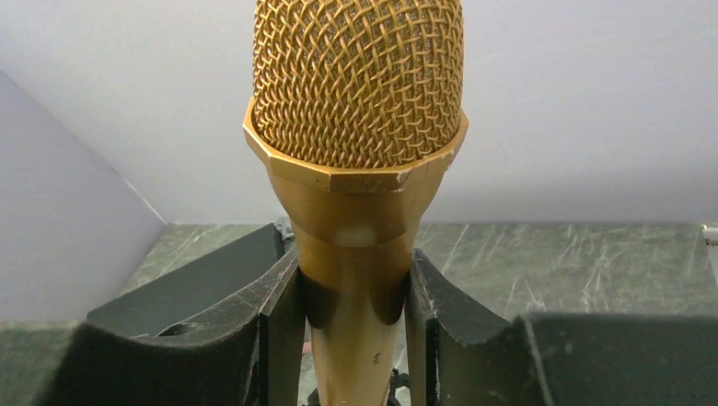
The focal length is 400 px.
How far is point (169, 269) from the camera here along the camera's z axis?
925mm

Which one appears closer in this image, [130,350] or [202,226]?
[130,350]

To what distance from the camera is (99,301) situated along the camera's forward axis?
3.032 ft

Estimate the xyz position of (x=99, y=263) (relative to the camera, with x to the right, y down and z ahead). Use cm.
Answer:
(-59.0, 13.8, 92.9)

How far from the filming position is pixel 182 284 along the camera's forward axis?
2.617ft

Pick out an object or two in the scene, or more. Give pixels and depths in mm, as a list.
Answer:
- microphone (358, 125): 76 mm

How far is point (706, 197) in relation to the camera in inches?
19.79

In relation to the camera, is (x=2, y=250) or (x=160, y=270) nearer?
(x=2, y=250)

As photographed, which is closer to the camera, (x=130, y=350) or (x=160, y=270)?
(x=130, y=350)

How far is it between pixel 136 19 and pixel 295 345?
2.168 feet

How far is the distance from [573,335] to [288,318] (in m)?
0.079

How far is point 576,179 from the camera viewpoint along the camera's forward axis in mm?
554

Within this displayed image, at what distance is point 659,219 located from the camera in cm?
55.5

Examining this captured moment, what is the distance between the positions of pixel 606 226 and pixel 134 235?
3.342ft

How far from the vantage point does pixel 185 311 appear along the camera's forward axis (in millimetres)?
747

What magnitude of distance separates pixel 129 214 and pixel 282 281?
1.041 m

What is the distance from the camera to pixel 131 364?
43 mm

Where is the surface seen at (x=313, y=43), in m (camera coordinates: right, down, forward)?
(-0.008, -0.028, 0.070)
